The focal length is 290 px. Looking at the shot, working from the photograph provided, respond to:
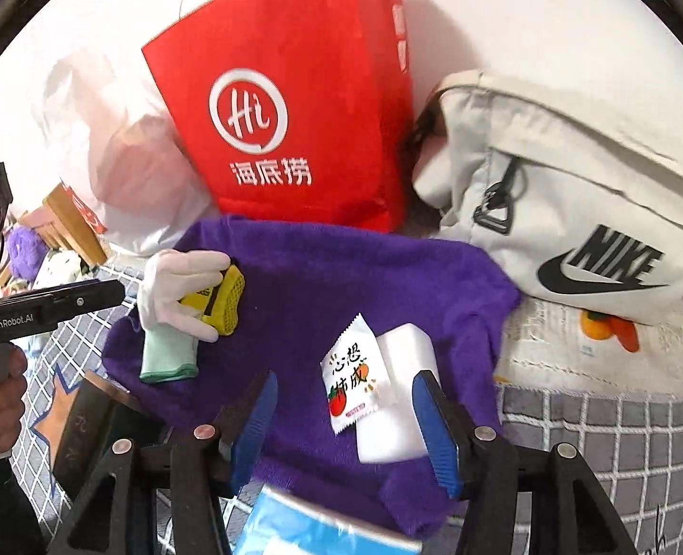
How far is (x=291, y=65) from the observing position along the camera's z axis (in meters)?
0.173

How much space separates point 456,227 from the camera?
0.236 metres

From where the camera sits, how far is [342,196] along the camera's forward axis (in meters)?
0.255

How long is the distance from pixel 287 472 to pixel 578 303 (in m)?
0.267

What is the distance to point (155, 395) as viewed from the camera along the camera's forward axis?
19.3 centimetres

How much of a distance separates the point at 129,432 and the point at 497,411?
275 mm

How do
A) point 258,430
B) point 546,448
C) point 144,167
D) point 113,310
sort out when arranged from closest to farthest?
point 258,430 < point 546,448 < point 144,167 < point 113,310

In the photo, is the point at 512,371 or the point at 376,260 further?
the point at 376,260

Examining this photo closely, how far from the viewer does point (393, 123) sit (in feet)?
0.716

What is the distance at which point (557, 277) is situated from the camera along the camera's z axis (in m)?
0.191

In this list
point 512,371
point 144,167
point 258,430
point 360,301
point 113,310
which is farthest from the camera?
point 113,310

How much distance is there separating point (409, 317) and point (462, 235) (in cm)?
8.3

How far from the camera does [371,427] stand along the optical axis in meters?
0.153

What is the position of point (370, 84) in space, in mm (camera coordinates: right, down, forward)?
(19, -136, 173)

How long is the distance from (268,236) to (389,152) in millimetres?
149

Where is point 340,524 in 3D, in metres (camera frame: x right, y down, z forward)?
(-0.001, 0.116, 0.102)

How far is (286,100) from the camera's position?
19.7 centimetres

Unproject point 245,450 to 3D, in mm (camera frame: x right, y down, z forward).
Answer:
(-28, 50, 71)

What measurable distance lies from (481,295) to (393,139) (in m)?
0.144

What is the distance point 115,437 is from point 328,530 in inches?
7.00

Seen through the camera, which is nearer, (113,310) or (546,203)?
(546,203)

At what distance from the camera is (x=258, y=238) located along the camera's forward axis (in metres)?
0.302

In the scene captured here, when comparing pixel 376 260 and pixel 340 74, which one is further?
pixel 376 260
